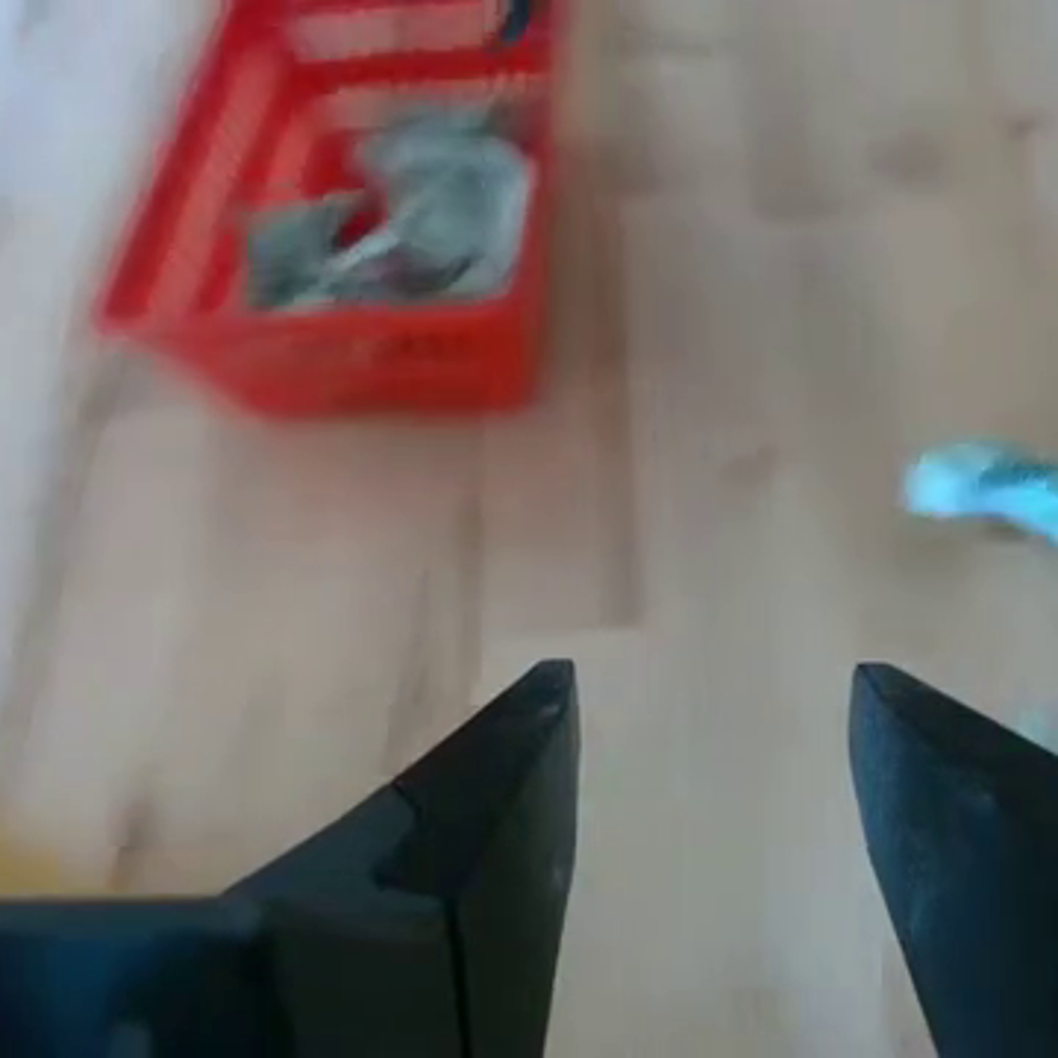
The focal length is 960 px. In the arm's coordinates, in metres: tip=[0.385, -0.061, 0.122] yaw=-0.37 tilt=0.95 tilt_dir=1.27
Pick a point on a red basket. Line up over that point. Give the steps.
Red basket: at (312, 63)
Where the gripper would land: (729, 929)
Error right in the picture ~ -0.127 m
Error up in the picture ~ 0.272 m
Picture right, in the arm's axes = (cos(yaw), sin(yaw)) = (cos(-0.37), sin(-0.37)) = (0.932, -0.362)
Picture up, in the arm's axes = (-sin(yaw), cos(yaw)) = (0.362, 0.932)
Move = error right * picture right + error up * picture up = -0.127 * (0.932, -0.362) + 0.272 * (0.362, 0.932) = (-0.020, 0.299) m
New position = tip + move = (0.385, -0.061) + (-0.020, 0.299) = (0.365, 0.238) m
Length of the move = sqrt((-0.020)**2 + 0.299**2) = 0.300 m
Lined up already (within 0.02 m)? 0.300 >= 0.02, so no
